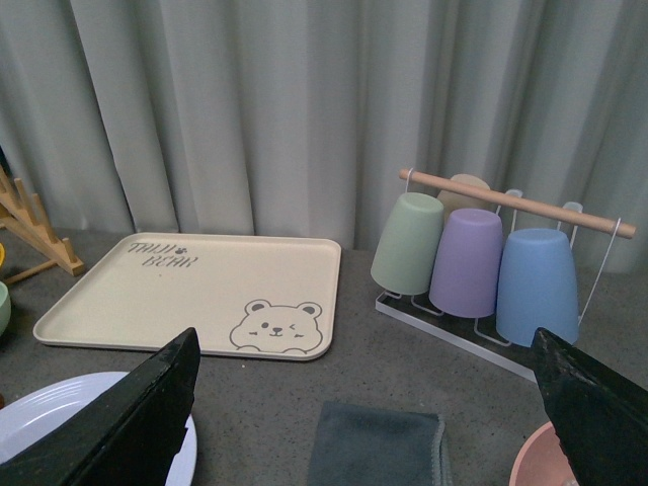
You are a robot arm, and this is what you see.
### For alignment with the plate near column 38, row 412, what lateral step should the arm take?
(a) left: 11.4 inches
(b) right: 11.4 inches
(a) left: 11.4 inches

### Find the depth of the plate near column 38, row 412.
(a) 15.4 inches
(b) 26.1 inches
(c) 74.7 inches
(d) 44.2 inches
(a) 15.4 inches

